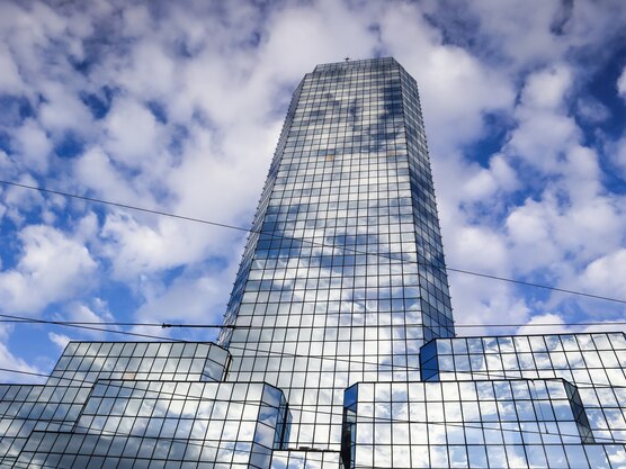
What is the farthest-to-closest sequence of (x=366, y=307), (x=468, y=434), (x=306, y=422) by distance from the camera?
1. (x=366, y=307)
2. (x=306, y=422)
3. (x=468, y=434)

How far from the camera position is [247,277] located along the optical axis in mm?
77474

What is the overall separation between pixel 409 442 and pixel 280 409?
1513 cm

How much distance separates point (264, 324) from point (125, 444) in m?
28.0

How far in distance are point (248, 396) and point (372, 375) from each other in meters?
18.2

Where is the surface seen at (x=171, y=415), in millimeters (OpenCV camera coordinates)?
(-14442, 18584, 46872)

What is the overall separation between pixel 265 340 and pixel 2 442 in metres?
34.8

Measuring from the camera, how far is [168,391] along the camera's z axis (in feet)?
163

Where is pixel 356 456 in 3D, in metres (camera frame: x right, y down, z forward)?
(4.15, 21.28, 44.01)

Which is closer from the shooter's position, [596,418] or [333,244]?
[596,418]

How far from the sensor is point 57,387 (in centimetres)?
6241

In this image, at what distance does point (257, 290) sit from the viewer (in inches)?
2937

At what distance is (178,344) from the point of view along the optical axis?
63.8 metres

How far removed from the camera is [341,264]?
247 ft

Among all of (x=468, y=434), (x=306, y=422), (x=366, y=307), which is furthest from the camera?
(x=366, y=307)

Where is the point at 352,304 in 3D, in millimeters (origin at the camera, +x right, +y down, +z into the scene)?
(6018, 10596, 69283)

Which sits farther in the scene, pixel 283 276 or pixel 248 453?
pixel 283 276

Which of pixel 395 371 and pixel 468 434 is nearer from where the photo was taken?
pixel 468 434

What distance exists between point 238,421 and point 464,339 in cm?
2998

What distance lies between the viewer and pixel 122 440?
148 feet

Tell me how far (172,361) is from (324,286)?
2522 cm

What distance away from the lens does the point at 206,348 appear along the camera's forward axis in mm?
62782

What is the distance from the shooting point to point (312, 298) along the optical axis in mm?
71364
